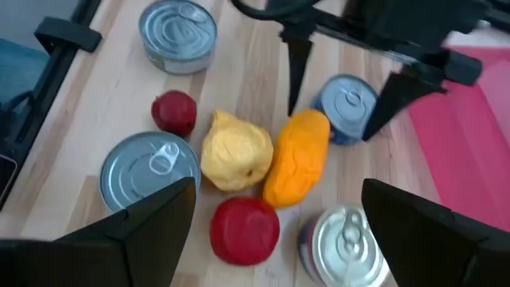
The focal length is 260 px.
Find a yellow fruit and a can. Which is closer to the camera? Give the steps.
Yellow fruit: at (236, 159), depth ≈ 22.4 cm
Can: at (176, 23), depth ≈ 29.3 cm
Comparison: 22.4 < 29.3
Closer to the camera: yellow fruit
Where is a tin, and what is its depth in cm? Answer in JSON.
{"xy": [151, 159], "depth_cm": 23.8}
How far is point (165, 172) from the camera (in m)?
0.238
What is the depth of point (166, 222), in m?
0.080
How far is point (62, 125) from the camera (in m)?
0.257
